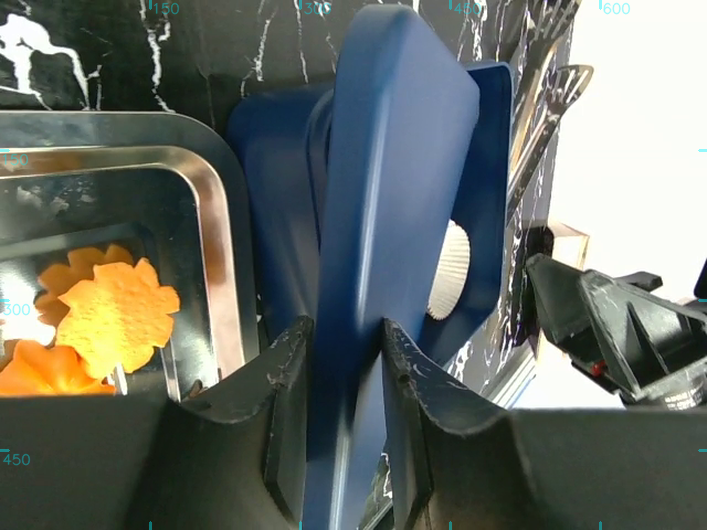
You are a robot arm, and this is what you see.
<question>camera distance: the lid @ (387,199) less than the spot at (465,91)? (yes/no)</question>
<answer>yes</answer>
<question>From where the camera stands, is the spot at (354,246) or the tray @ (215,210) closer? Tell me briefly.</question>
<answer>the spot at (354,246)</answer>
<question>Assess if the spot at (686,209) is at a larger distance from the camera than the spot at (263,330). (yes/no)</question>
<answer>yes</answer>
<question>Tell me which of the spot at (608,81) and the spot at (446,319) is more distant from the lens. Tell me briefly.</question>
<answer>The spot at (608,81) is further.</answer>
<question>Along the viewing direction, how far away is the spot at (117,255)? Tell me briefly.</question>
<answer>16.8 centimeters from the camera.</answer>
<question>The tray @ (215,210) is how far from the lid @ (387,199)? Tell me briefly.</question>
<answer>I'd say 10.1 centimeters.</answer>
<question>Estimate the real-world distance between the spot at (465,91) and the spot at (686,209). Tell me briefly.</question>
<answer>About 50.4 centimeters, straight-line.</answer>
